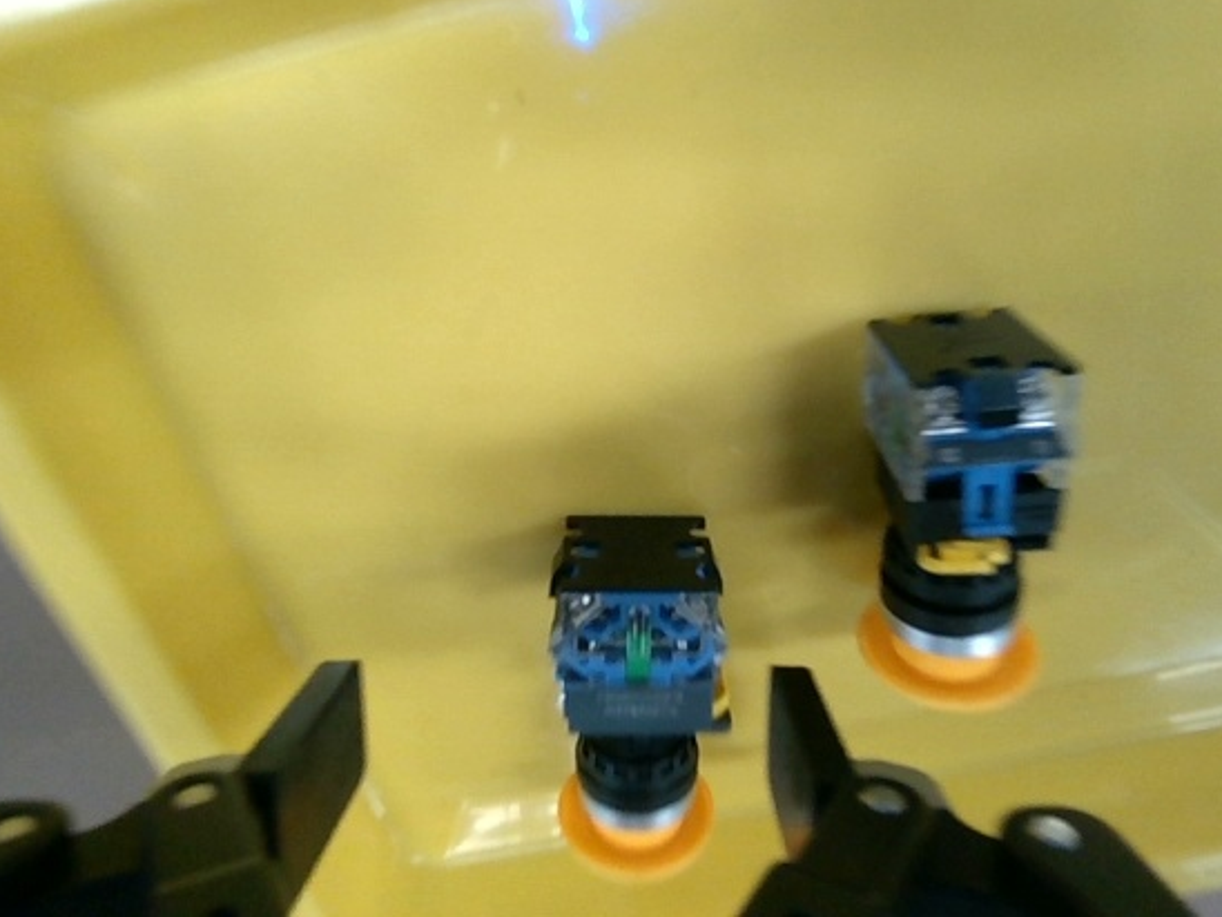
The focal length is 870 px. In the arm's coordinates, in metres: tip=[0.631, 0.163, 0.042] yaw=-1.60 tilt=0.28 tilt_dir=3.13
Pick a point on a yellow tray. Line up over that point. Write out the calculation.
Yellow tray: at (393, 208)
Spot straight below the gripper: (577, 634)
Offset right in the picture: about -0.034 m
Offset up in the picture: about 0.084 m
Picture right, in the arm's axes = (cos(yaw), sin(yaw)) = (cos(-1.60), sin(-1.60)) = (-0.029, -1.000)
Picture up, in the arm's axes = (-sin(yaw), cos(yaw)) = (1.000, -0.029)
Move = offset right * picture right + offset up * picture up = -0.034 * (-0.029, -1.000) + 0.084 * (1.000, -0.029) = (0.085, 0.032) m
Goal = tip + move = (0.631, 0.163) + (0.085, 0.032) = (0.716, 0.195) m
Length of the move = sqrt(0.085^2 + 0.032^2) = 0.091 m
Lined up before the move (within 0.02 m)? 0.091 >= 0.02, so no
